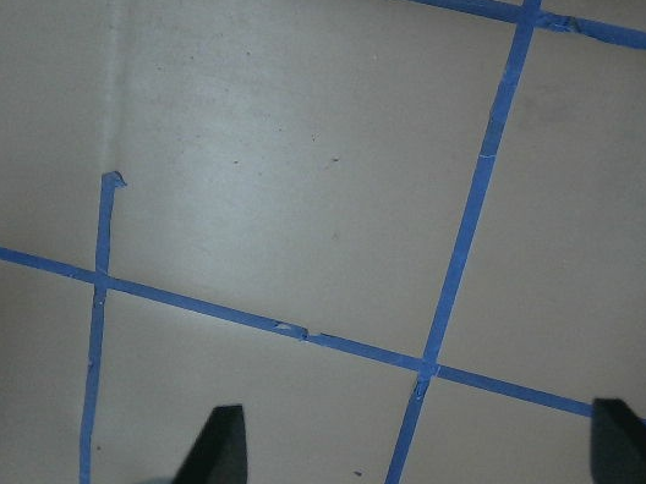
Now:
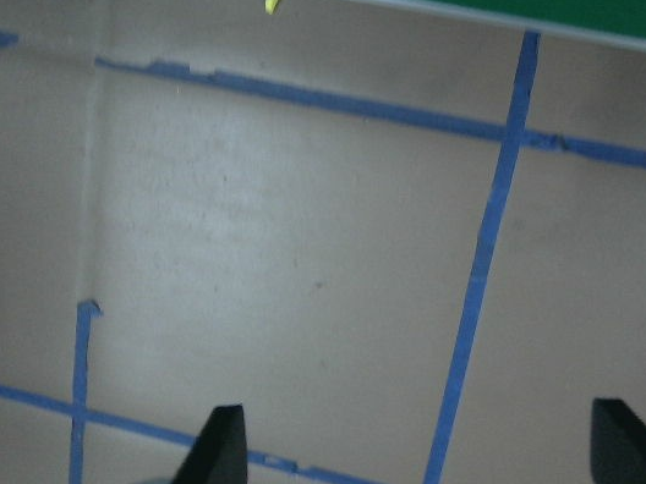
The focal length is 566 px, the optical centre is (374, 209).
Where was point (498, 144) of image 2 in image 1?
[513, 26]
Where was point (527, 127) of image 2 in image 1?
[542, 9]
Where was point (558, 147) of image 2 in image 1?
[571, 29]
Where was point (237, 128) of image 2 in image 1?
[262, 3]
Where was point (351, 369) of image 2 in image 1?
[362, 243]
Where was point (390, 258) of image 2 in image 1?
[404, 136]
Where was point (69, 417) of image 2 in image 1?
[91, 285]
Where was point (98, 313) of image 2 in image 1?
[122, 184]
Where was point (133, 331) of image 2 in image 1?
[156, 203]
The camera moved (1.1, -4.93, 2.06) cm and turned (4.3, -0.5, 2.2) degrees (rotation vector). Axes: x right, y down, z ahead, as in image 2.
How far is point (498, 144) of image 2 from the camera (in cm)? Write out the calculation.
Match in image 1: (513, 26)
Lens distortion: small
Without the rotation = (513, 26) rotated by (-4.3, 0.5, -2.2) degrees = (509, 66)
Shift in y = 66 - 144 = -78 px
Pixels from centre = 66 - 209 = -143 px
Depth = (focal length * move down - pixels from centre * move ahead) / shift = (566 * (-4.93) - (-143) * 2.06) / (-78) = (-2790.38 - (-294.58)) / (-78) = -2495.8 / (-78) = 32.0 cm
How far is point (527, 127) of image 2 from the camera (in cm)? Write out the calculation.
Match in image 1: (542, 9)
Lens distortion: small
Without the rotation = (542, 9) rotated by (-4.3, 0.5, -2.2) degrees = (537, 49)
Shift in y = 49 - 127 = -78 px
Pixels from centre = 49 - 209 = -160 px
Depth = (focal length * move down - pixels from centre * move ahead) / shift = (566 * (-4.93) - (-160) * 2.06) / (-78) = (-2790.38 - (-329.6)) / (-78) = -2460.78 / (-78) = 31.5 cm
